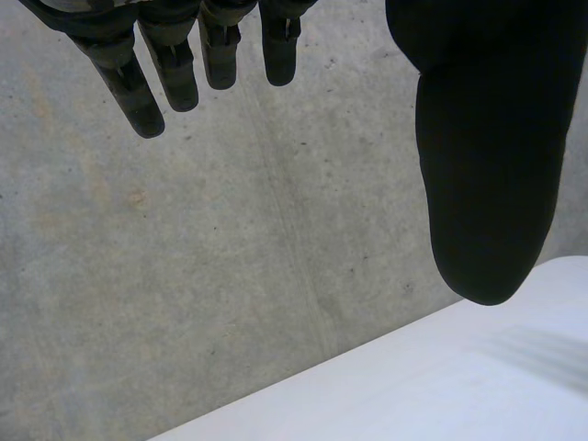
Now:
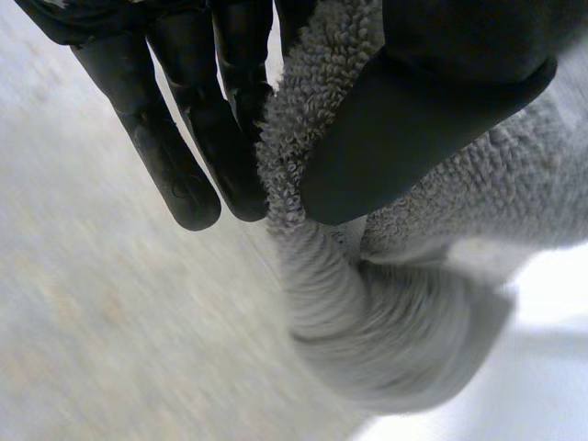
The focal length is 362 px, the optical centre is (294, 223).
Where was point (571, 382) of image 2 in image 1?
[495, 373]
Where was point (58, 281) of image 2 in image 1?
[96, 162]
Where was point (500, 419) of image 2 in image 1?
[427, 384]
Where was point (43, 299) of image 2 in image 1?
[81, 173]
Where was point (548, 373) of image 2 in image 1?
[482, 362]
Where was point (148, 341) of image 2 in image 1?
[158, 235]
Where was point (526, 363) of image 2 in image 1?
[469, 350]
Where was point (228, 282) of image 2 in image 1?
[238, 206]
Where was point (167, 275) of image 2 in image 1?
[188, 184]
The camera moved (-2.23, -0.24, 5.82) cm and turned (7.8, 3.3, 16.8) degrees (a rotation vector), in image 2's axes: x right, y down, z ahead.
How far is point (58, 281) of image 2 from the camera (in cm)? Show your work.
Match in image 1: (96, 162)
Lens distortion: small
With the camera's turn undone = (96, 162) rotated by (-7.8, -3.3, -16.8) degrees = (66, 274)
Disparity in x = 66 - 58 = 8 px, too small to triangulate
Depth by eye: about 53.9 cm
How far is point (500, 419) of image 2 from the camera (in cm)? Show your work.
Match in image 1: (427, 384)
Lens distortion: small
With the camera's turn undone = (427, 384) rotated by (-7.8, -3.3, -16.8) degrees = (461, 396)
Disparity in x = 461 - 500 = -39 px
Pixels from centre = 461 - 294 = 167 px
Depth = (focal length * move right - pixels from centre * move ahead) / disparity = (362 * (-2.23) - 167 * 5.82) / (-39) = (-807.26 - 971.94) / (-39) = -1779.2 / (-39) = 45.6 cm
